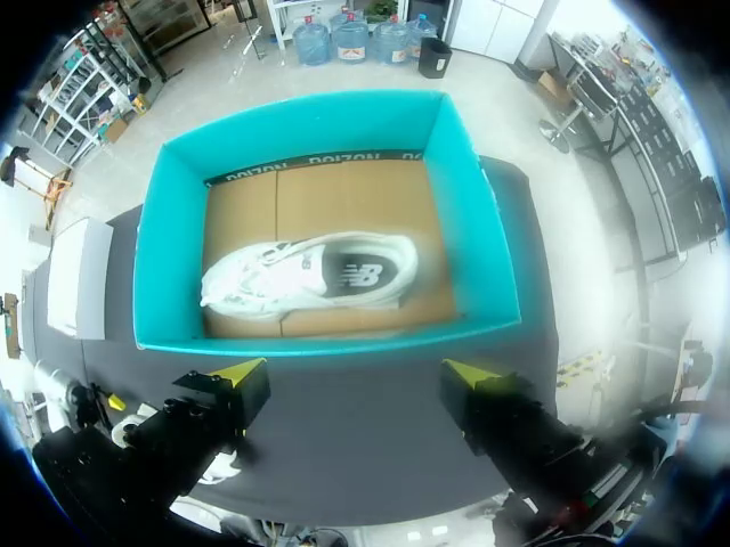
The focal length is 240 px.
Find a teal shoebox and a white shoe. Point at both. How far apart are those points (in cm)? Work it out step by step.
Teal shoebox: at (267, 137), depth: about 28.2 cm
White shoe: at (265, 282), depth: about 24.8 cm
Difference across the image: about 20.5 cm
Depth difference = 28.2 - 24.8 = 3.4 cm
Total distance = sqrt(difference across the image^2 + depth difference^2) = sqrt(20.5^2 + 3.4^2) = 20.8 cm
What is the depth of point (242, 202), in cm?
35.9
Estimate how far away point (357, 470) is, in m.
0.297
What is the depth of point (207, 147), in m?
0.266
